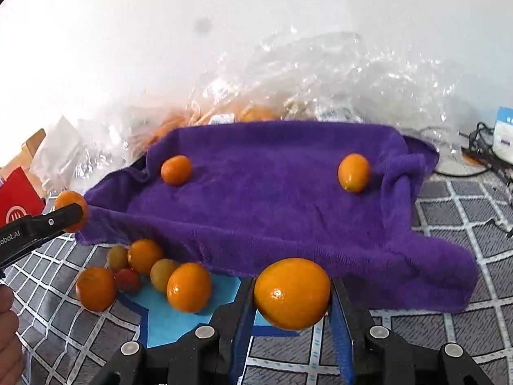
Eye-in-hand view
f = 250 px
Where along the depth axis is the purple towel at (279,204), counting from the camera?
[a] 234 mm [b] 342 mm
[a] 234 mm
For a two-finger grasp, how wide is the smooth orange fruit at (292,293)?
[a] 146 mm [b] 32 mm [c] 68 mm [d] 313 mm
[b] 32 mm
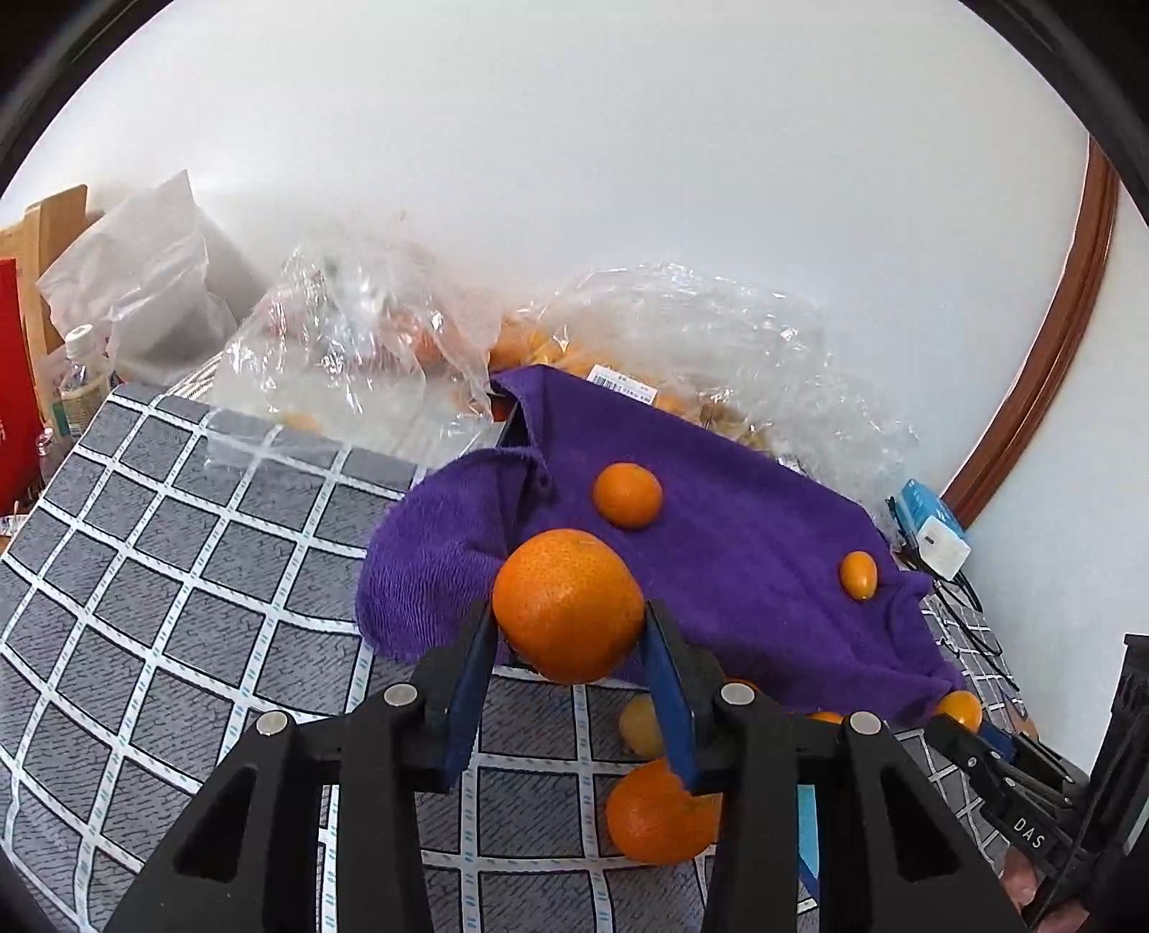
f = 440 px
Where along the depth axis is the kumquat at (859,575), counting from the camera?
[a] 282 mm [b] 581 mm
[a] 282 mm
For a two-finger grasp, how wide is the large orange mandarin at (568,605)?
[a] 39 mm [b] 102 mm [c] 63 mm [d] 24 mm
[a] 39 mm
